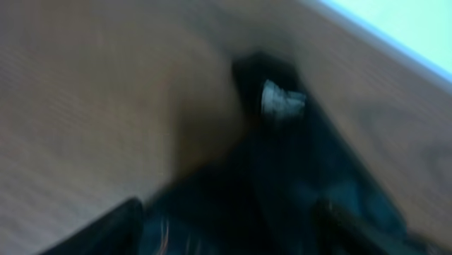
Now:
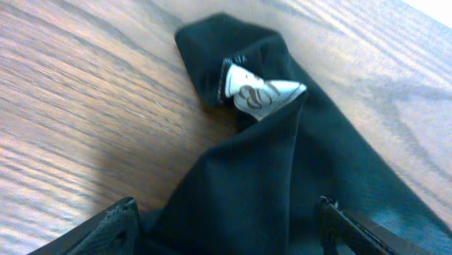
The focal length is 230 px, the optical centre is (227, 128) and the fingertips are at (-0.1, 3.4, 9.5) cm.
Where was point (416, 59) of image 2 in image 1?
[385, 85]
